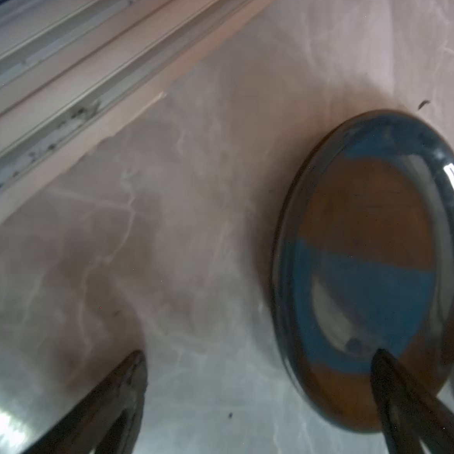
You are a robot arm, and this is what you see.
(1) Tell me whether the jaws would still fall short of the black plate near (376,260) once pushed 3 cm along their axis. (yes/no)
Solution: yes
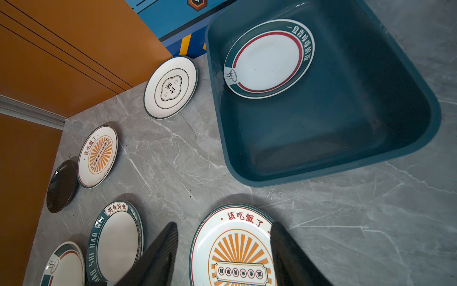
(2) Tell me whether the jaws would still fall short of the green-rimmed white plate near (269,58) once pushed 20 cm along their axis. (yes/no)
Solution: yes
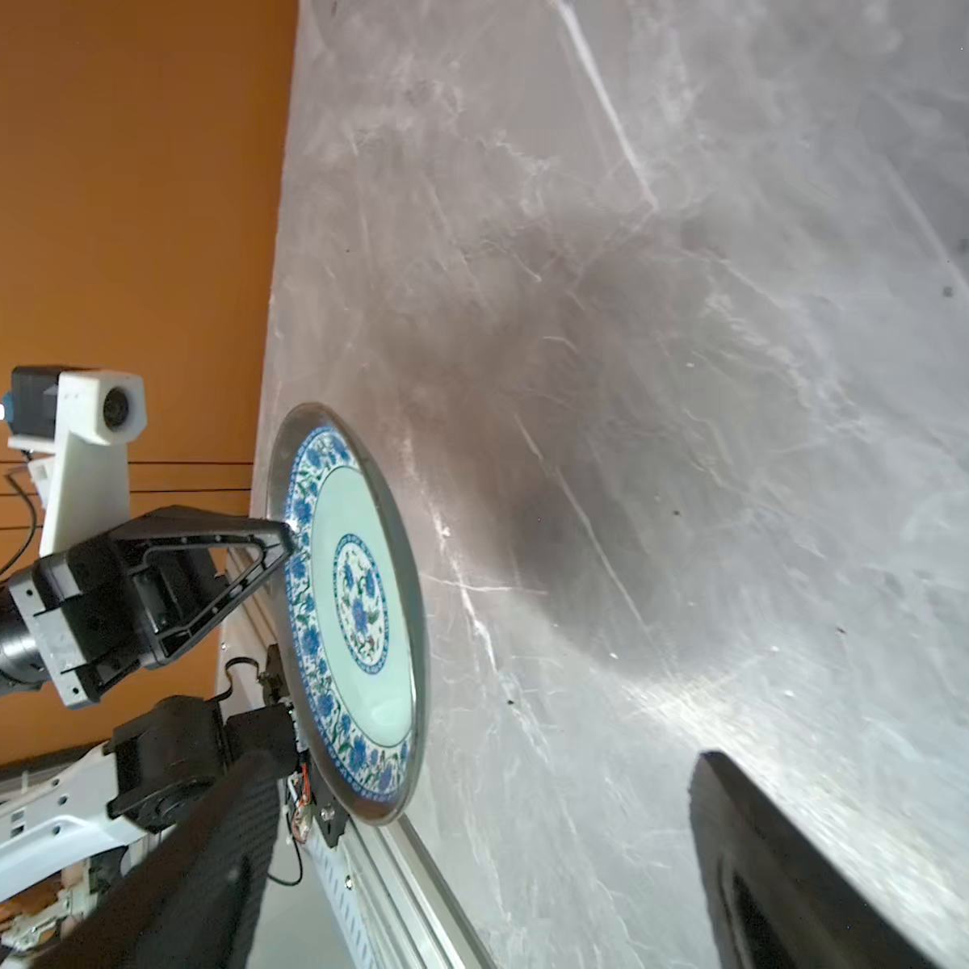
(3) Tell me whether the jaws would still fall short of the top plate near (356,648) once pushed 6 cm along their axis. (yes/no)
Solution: yes
